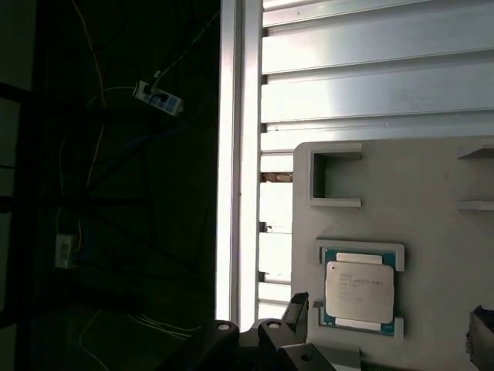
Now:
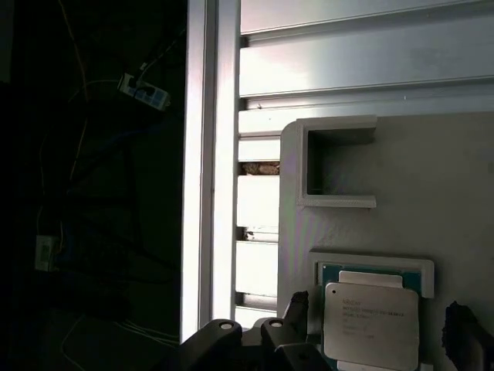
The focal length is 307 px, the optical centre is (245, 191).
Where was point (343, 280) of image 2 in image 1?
[340, 259]
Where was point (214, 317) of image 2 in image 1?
[242, 292]
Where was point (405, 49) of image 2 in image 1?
[386, 91]
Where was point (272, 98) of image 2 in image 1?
[286, 123]
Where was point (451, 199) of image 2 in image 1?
[418, 201]
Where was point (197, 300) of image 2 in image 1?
[229, 279]
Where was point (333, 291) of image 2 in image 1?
[332, 267]
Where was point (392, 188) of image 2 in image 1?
[377, 193]
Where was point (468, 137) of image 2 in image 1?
[429, 156]
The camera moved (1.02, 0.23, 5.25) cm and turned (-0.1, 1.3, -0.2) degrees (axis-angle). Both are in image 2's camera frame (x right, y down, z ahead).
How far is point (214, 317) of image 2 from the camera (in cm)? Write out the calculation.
Same point in image 1: (242, 292)
Lens distortion: small
With the camera's turn undone = (242, 292) rotated by (0.1, -1.3, 0.2) degrees = (235, 291)
Shift in y = 291 - 317 = -26 px
Pixels from centre = 291 - 191 = 100 px
Depth = (focal length * move down - pixels from centre * move ahead) / shift = (307 * 0.23 - 100 * 5.25) / (-26) = (70.61 - 525) / (-26) = -454.39 / (-26) = 17.5 cm
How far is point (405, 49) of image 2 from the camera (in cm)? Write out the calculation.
Same point in image 1: (386, 91)
Lens distortion: small
With the camera's turn undone = (386, 91) rotated by (0.1, -1.3, 0.2) degrees = (378, 92)
Shift in y = 92 - 49 = 43 px
Pixels from centre = 92 - 191 = -99 px
Depth = (focal length * move down - pixels from centre * move ahead) / shift = (307 * 0.23 - (-99) * 5.25) / 43 = (70.61 - (-519.75)) / 43 = 590.36 / 43 = 13.7 cm
